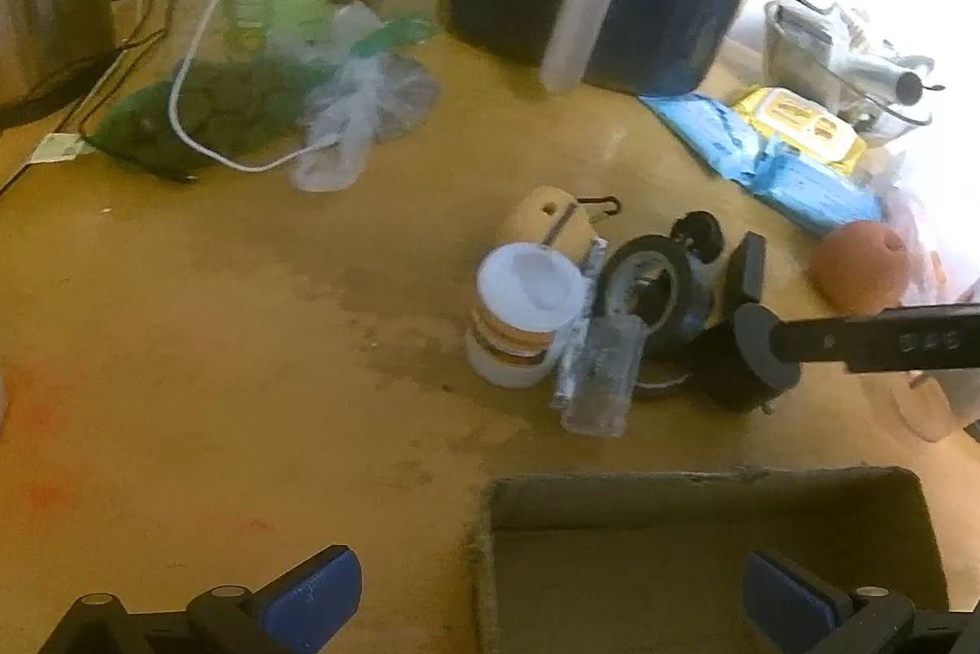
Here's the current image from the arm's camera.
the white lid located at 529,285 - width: 2 in
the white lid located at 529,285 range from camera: 11 in
